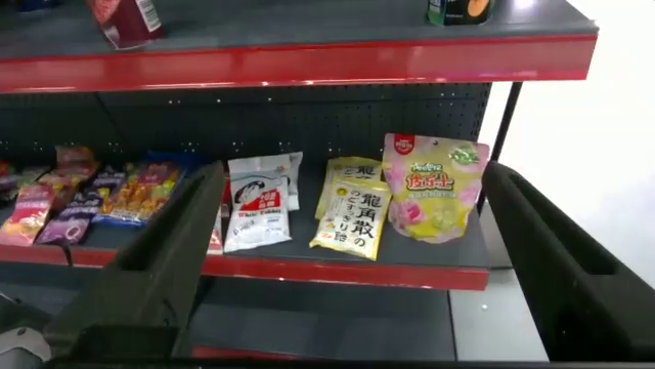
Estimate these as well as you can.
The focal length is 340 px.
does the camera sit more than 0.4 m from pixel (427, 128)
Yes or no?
yes

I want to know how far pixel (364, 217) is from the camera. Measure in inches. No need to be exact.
27 in

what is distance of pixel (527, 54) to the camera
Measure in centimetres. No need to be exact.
31 cm

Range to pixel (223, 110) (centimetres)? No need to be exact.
78 cm

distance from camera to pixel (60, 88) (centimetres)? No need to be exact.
40 cm

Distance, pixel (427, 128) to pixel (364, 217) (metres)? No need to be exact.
0.25 m

